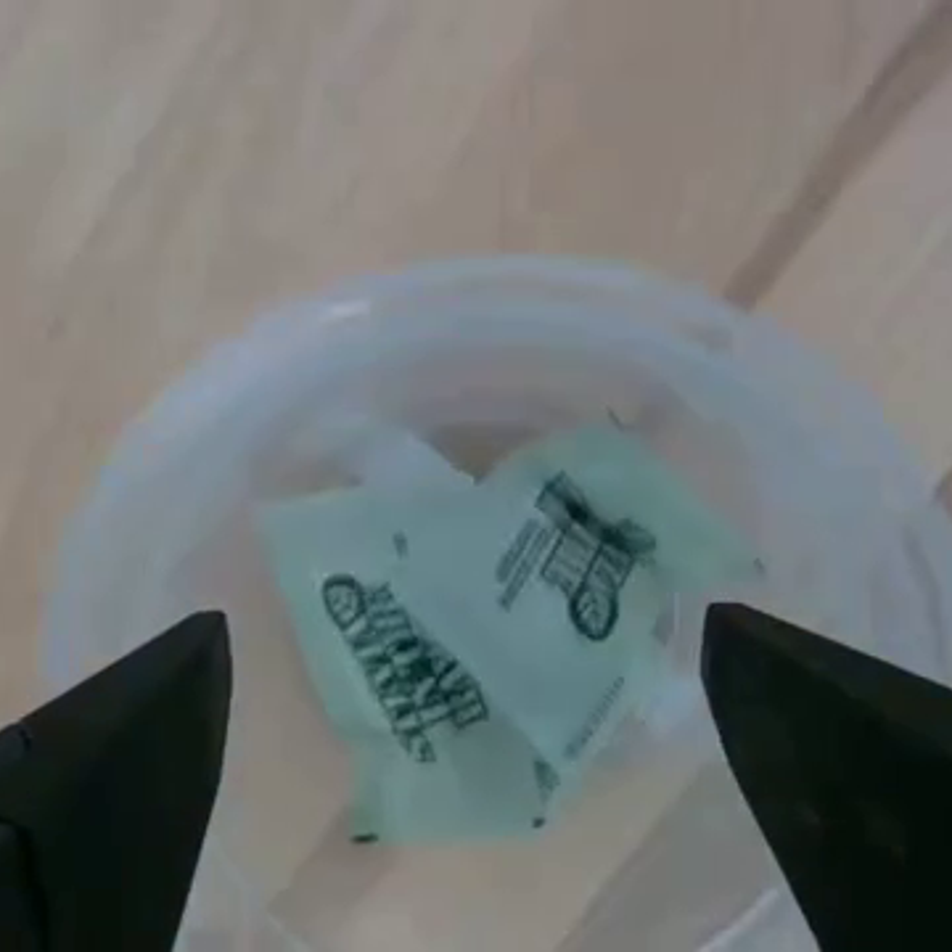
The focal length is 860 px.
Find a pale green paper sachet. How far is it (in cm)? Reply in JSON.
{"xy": [456, 781], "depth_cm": 13.9}
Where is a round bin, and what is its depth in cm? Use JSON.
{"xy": [472, 353], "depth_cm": 14.7}
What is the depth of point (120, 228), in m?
0.150
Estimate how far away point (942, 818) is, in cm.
6.6
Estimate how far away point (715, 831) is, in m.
0.153
